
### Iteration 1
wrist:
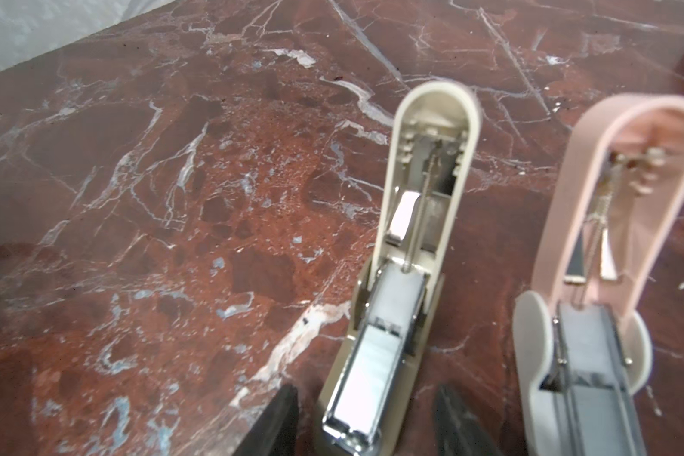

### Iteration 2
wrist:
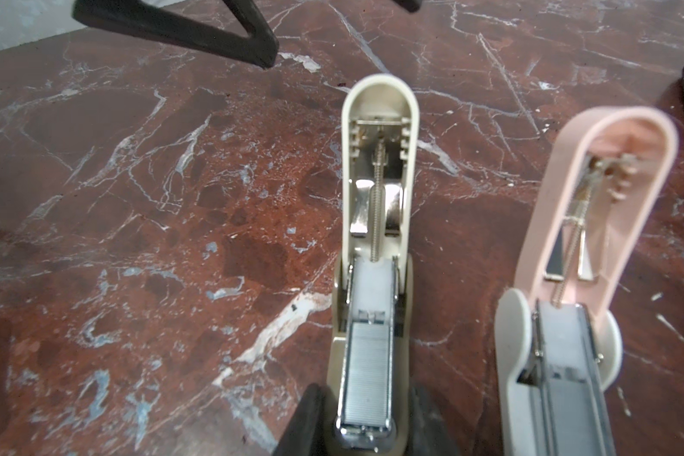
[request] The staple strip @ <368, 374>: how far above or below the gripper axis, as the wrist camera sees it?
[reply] 1.5 centimeters up.
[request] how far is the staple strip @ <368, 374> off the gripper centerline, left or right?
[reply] 0.3 centimeters to the right.
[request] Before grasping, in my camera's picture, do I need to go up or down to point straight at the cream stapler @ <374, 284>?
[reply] Up.
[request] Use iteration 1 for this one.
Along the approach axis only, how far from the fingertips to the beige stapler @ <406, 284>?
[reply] 1.9 centimeters.
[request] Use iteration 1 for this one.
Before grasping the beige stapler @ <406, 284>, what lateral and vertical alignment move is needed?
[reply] 1.6 centimeters to the right, 2.8 centimeters up.
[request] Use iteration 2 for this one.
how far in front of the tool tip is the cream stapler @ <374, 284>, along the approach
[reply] 1.7 centimeters.
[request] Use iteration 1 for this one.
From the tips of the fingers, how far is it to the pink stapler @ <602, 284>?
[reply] 8.1 centimeters.
